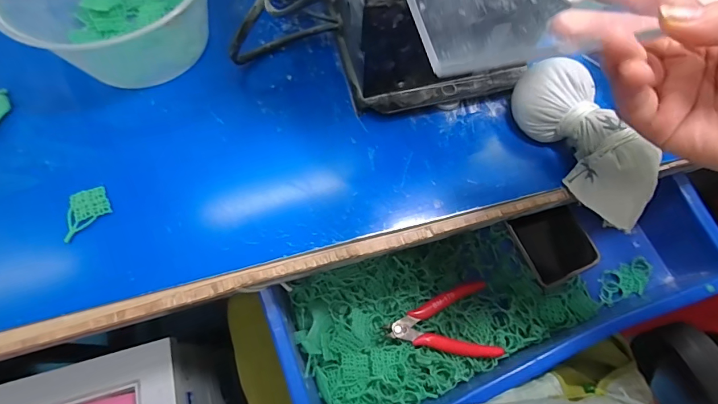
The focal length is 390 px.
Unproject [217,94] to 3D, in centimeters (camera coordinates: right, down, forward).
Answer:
(-12.7, -9.6, 34.7)

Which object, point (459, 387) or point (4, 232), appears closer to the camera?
point (4, 232)

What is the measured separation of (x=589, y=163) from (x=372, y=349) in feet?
0.845

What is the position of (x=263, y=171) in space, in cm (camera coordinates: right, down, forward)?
(-7.8, -2.5, 31.8)

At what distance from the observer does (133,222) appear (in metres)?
0.299

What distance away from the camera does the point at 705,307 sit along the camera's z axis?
24.37 inches

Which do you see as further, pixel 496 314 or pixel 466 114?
pixel 496 314

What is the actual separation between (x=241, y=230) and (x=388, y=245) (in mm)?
114

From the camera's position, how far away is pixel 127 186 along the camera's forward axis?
1.016 feet

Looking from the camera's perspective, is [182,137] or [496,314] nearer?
[182,137]

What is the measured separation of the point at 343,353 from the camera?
0.383 m

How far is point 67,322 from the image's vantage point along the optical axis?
27.2 centimetres

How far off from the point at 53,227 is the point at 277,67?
0.730 feet

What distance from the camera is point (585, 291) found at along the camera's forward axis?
1.403ft

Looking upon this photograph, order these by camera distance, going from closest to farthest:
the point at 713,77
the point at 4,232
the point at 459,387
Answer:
the point at 713,77 → the point at 4,232 → the point at 459,387

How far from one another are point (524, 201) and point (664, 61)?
14.0 centimetres

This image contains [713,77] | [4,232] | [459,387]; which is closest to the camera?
[713,77]

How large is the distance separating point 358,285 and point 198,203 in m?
0.182

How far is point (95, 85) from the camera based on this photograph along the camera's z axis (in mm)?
345

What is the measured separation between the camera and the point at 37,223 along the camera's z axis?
11.69 inches

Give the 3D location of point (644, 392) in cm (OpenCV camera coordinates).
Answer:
(31.1, 20.8, 42.3)

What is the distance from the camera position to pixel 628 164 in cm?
27.9

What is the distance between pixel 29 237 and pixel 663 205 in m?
0.586
